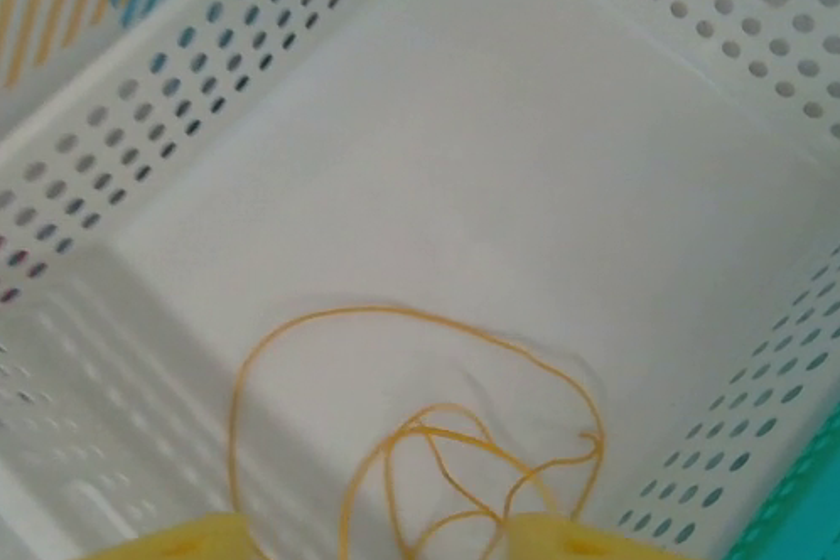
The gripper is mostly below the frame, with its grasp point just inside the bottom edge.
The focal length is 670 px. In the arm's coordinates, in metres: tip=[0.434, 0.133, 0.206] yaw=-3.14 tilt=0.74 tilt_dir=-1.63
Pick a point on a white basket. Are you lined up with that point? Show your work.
White basket: at (44, 230)
Spot straight below the gripper: (350, 510)
Gap right in the picture ≈ -0.122 m
Gap up in the picture ≈ 0.107 m
Picture right, in the arm's axes = (cos(yaw), sin(yaw)) = (cos(-3.14), sin(-3.14)) = (-1.000, -0.002)
Picture up, in the arm's axes = (-sin(yaw), cos(yaw)) = (0.002, -1.000)
Move = gap right * picture right + gap up * picture up = -0.122 * (-1.000, -0.002) + 0.107 * (0.002, -1.000) = (0.122, -0.107) m
Target = tip + move = (0.434, 0.133) + (0.122, -0.107) = (0.556, 0.026) m
Distance to move = sqrt(0.122^2 + (-0.107)^2) = 0.162 m
Lined up (within 0.02 m)? 0.162 >= 0.02, so no
